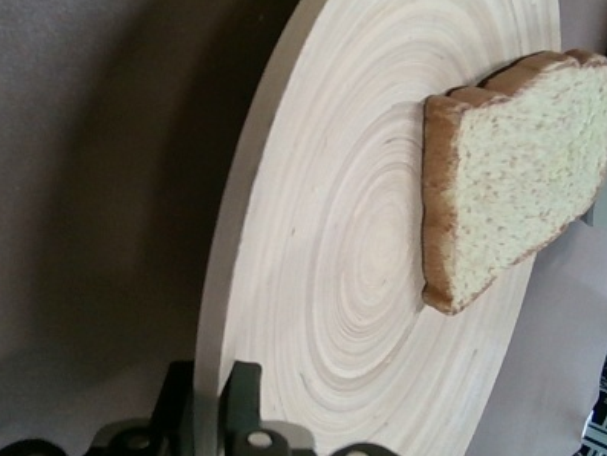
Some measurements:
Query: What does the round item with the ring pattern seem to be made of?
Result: It seems to be made of light-coloured wood or bamboo.
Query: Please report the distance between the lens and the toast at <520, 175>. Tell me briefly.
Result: The z-distance from the camera to the toast at <520, 175> is 30.0 cm.
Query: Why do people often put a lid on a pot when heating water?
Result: A lid keeps the heat in, so the water boils sooner.
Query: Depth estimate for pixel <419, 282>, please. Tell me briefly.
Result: Pixel <419, 282> is at a depth of 29.3 cm.
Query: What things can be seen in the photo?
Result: A slice of bread, a round pale board or plate, and black gripper jaws are in view.
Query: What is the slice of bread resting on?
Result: the round pale plate
